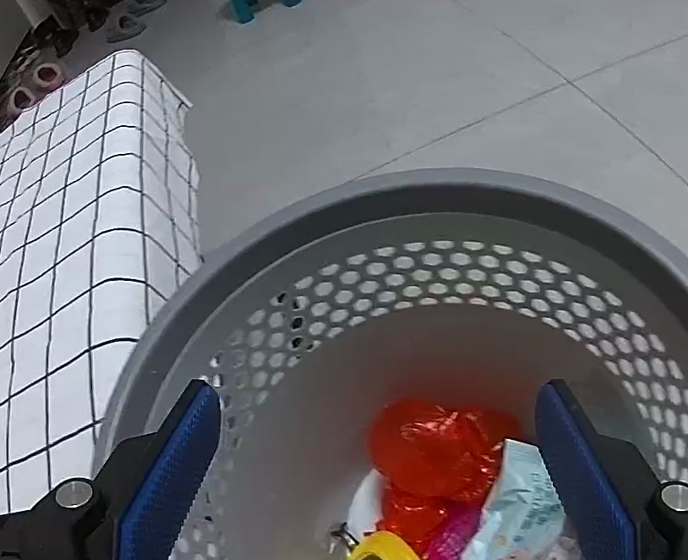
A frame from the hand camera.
The picture puts the spot at pixel x=378, y=114 at a depth of 103.2 cm.
The distance between the lens and the spot at pixel x=421, y=494 is 33.8 cm.
Given the spot at pixel x=601, y=408 and the spot at pixel x=474, y=367, the farther one from the lens is the spot at pixel x=474, y=367.
The straight-line distance between the spot at pixel x=636, y=74 and the spot at pixel x=474, y=367 is 88.9 cm.
Ranking the spot at pixel x=108, y=3 and the spot at pixel x=636, y=74 by depth, the farther comes out as the spot at pixel x=108, y=3.
Judging by eye, the spot at pixel x=515, y=2 is 113.7 cm from the camera.
The estimated distance from the spot at pixel x=421, y=494 to the spot at pixel x=601, y=408 is 14.2 cm.
The distance of the spot at pixel x=515, y=2 from the spot at pixel x=378, y=114 is about 52.3 cm.
